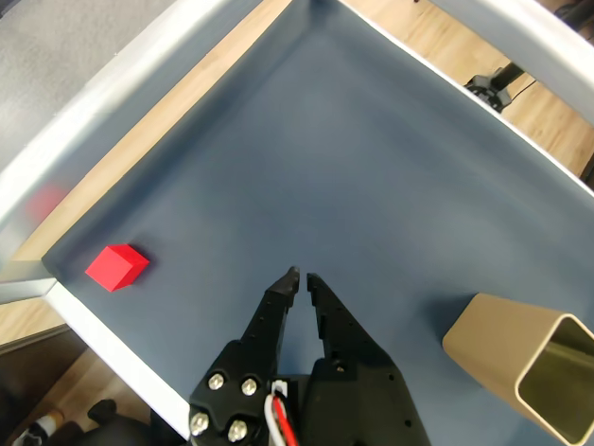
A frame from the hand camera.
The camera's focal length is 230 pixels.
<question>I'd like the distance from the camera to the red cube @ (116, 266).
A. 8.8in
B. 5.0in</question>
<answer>A</answer>
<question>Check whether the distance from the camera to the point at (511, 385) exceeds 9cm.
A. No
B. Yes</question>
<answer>B</answer>
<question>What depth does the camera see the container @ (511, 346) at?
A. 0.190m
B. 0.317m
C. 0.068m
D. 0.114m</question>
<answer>A</answer>
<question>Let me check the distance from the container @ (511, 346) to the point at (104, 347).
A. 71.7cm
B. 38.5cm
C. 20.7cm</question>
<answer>B</answer>
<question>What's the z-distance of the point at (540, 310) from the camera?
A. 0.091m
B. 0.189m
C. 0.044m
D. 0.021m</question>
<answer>B</answer>
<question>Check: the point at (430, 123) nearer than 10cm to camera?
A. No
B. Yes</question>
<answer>A</answer>
